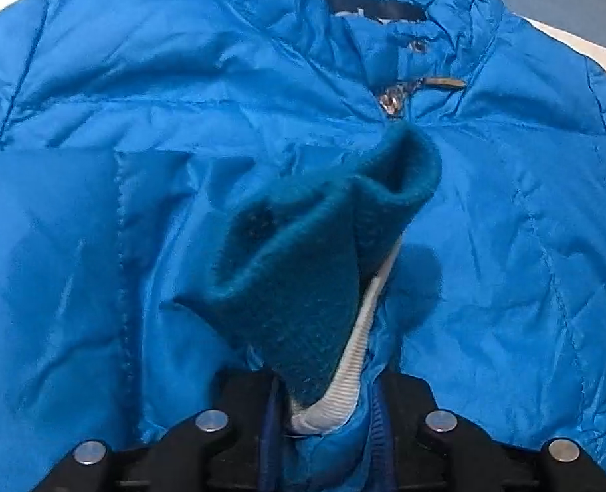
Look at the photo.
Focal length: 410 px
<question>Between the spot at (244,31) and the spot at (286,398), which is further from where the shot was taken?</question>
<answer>The spot at (244,31).</answer>
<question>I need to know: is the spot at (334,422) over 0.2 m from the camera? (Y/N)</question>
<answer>N.</answer>
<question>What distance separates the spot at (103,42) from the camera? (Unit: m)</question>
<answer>0.140 m.</answer>
